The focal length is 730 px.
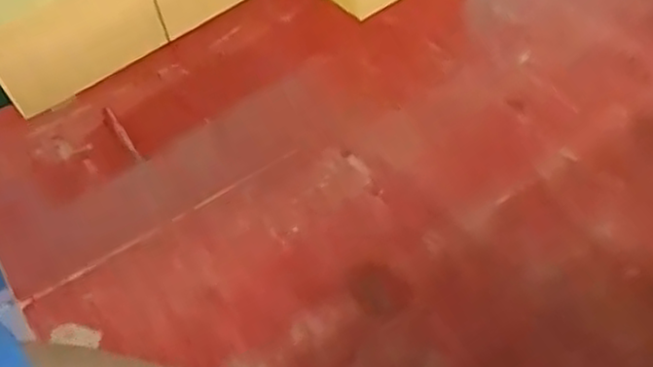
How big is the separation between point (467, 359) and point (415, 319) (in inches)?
1.72

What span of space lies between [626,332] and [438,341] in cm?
12.6

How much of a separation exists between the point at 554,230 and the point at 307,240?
188 mm

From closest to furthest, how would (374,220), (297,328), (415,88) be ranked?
1. (297,328)
2. (374,220)
3. (415,88)

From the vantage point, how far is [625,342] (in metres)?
0.519

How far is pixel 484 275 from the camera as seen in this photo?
553 mm

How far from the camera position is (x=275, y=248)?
1.916 feet

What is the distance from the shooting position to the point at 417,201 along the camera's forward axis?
599mm

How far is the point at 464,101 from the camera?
66.5cm

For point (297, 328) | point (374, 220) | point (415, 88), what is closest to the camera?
point (297, 328)

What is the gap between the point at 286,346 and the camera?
0.526 meters

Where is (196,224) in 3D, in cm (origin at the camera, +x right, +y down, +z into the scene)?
(-10.6, 3.2, 59.3)

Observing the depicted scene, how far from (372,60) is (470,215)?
7.53 inches

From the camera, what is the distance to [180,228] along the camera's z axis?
0.588 meters

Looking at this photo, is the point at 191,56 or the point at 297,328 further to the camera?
the point at 191,56

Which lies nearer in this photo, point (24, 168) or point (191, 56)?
point (24, 168)

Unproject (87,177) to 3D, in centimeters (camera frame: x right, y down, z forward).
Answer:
(-21.1, -0.5, 63.7)

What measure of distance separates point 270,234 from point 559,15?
362 mm

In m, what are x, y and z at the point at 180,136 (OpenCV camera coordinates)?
(-0.133, -0.043, 0.662)

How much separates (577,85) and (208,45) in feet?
1.152

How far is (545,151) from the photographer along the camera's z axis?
62.2 cm

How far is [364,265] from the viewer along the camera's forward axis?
0.563m
